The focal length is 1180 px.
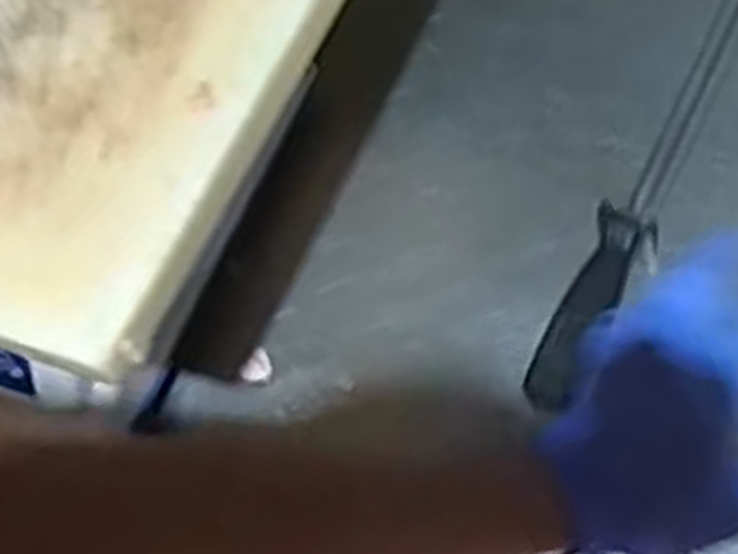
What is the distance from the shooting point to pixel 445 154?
73.2 cm

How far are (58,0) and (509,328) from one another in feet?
0.903

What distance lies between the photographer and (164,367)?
2.224 ft

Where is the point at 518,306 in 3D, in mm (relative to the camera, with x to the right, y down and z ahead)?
(86, 16, 671)

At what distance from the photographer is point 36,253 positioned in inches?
21.48

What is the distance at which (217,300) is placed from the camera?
0.729 metres

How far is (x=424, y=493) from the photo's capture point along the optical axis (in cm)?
44.2

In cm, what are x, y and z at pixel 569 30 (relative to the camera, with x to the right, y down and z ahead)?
(12.8, -15.8, 75.0)

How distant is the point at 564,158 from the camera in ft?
2.329

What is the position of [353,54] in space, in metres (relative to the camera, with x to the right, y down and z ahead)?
(-0.006, -0.144, 0.791)

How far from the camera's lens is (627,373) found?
1.642ft

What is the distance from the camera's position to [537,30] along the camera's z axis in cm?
75.7

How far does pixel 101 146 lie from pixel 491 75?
0.278 metres

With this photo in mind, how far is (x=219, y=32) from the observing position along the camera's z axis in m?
0.567

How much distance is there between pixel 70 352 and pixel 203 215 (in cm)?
7.6
